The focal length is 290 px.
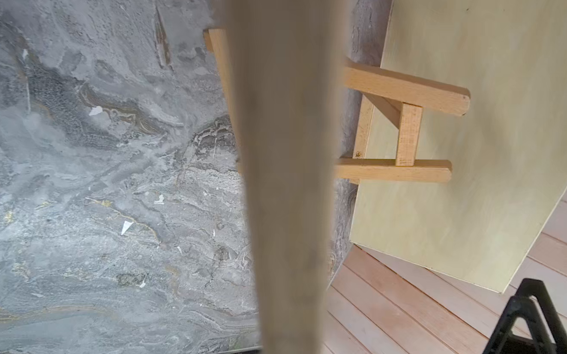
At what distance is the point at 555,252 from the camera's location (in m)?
0.539

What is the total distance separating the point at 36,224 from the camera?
11.86 inches

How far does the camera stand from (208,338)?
1.706 feet

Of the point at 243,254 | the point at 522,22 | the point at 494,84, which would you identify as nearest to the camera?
the point at 522,22

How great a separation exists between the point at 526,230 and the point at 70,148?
615 millimetres

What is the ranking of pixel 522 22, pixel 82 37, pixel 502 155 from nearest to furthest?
pixel 82 37
pixel 522 22
pixel 502 155

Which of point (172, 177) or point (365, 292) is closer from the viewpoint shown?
point (172, 177)

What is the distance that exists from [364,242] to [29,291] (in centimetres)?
52.5

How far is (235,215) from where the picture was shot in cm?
45.8

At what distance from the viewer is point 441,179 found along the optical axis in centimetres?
28.1

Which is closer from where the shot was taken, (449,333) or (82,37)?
(82,37)

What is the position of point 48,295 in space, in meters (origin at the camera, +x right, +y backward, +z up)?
(-0.267, -0.330, -0.127)

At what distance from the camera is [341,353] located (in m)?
0.751

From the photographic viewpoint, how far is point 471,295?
0.604 m

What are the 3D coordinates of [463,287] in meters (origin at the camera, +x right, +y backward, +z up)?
(0.409, -0.616, -0.234)

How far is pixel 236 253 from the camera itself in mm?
487

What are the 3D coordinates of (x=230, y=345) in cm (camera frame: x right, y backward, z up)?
(-10.8, -56.8, -32.4)

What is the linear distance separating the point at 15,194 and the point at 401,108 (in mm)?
370

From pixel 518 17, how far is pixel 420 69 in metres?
0.116

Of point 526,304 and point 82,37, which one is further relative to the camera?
point 82,37

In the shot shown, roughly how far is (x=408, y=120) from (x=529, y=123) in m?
0.246

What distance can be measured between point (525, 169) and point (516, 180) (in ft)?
0.060

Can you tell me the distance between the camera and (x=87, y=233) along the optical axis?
33.3cm
